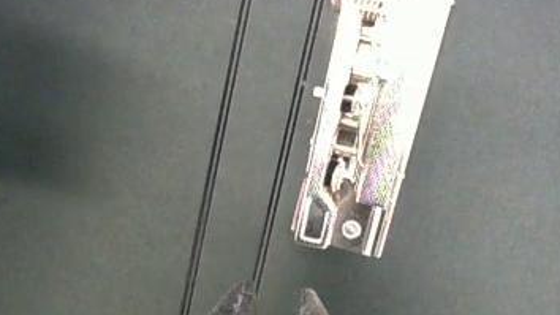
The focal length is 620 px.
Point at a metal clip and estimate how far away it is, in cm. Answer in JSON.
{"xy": [388, 75], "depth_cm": 16.8}
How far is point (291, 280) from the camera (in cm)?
18.2
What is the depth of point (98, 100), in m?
0.180
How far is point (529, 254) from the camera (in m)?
0.180
